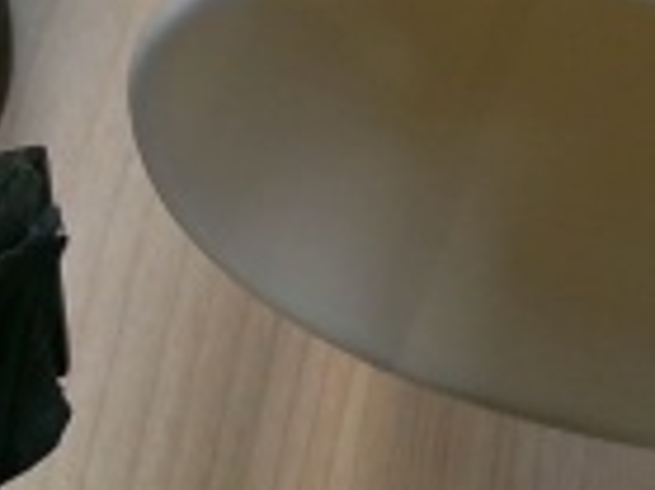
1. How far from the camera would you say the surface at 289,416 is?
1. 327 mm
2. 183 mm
2
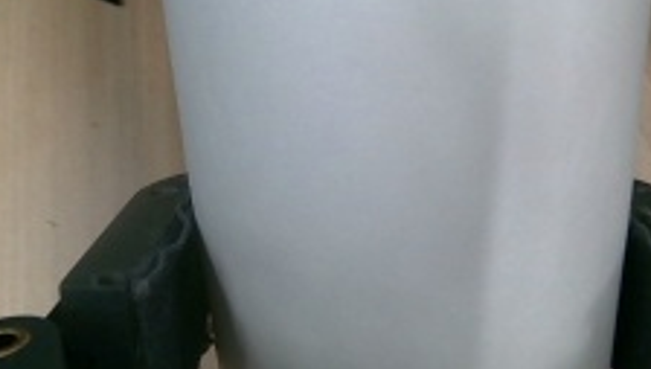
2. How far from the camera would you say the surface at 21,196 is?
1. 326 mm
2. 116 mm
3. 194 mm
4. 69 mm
3
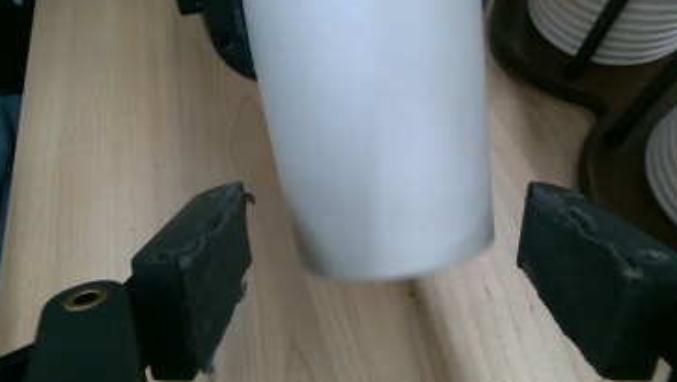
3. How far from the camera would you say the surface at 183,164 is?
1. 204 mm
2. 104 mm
1
